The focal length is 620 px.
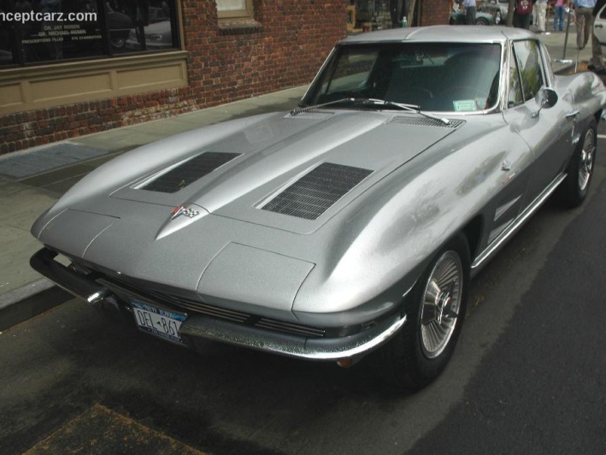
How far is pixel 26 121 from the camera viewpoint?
24.9 feet

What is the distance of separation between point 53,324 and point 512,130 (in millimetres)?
3091

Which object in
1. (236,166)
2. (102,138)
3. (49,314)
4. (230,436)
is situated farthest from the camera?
(102,138)

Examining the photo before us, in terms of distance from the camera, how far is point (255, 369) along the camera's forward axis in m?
3.27

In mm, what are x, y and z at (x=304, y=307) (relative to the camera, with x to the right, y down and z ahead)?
(6, 288, 2244)

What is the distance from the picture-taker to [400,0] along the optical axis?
583 inches

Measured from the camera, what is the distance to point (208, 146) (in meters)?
3.89

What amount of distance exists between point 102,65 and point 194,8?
75.2 inches

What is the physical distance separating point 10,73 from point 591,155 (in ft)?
21.0

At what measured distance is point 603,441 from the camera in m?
2.64

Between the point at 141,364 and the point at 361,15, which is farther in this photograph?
the point at 361,15

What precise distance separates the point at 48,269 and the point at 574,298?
123 inches

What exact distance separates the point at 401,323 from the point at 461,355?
976 millimetres

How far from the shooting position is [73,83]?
8.09 metres

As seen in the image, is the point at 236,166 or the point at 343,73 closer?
the point at 236,166

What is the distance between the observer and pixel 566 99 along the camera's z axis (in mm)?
4893

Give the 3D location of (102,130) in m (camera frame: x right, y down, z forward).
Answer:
(-2.74, -1.32, 8.54)

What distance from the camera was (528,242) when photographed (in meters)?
4.87

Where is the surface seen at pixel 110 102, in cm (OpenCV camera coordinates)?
(-263, -172, 858)

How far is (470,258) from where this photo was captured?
3.26 m

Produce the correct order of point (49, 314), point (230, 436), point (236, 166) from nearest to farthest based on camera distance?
point (230, 436), point (236, 166), point (49, 314)

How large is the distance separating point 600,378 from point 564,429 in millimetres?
521

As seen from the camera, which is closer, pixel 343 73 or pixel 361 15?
pixel 343 73
